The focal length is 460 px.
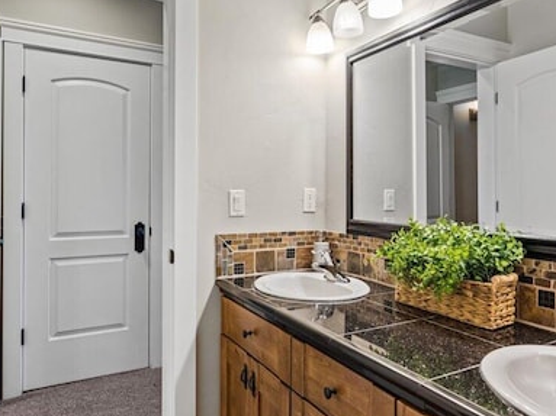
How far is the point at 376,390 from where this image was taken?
1047 millimetres

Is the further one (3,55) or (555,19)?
(3,55)

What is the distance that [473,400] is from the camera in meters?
0.82

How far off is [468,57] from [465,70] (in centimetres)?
4

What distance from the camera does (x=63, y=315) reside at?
2.92 meters

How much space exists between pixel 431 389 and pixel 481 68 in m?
1.07

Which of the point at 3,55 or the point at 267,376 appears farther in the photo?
the point at 3,55

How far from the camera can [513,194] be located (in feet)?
4.53

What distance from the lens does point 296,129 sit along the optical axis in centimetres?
221

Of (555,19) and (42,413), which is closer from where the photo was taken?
(555,19)

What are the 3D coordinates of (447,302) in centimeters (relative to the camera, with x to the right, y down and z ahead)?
(51, 28, 136)

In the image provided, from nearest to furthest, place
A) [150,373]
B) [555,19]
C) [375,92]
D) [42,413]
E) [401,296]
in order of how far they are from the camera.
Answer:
[555,19], [401,296], [375,92], [42,413], [150,373]

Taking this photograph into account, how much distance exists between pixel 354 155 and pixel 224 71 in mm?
690

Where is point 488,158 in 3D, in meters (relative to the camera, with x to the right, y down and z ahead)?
(0.69, -0.16, 1.46)

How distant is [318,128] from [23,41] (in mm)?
1799

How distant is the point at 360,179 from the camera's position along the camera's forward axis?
2.06m

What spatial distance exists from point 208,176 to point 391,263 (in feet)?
2.94

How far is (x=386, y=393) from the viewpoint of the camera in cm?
101

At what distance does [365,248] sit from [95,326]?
1.92 metres

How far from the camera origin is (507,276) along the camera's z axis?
1.28 m

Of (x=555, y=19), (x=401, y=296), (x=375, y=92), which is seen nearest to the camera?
(x=555, y=19)

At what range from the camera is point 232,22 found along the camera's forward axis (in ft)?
6.70

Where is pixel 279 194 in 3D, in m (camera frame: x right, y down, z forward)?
(0.01, -0.06, 2.17)
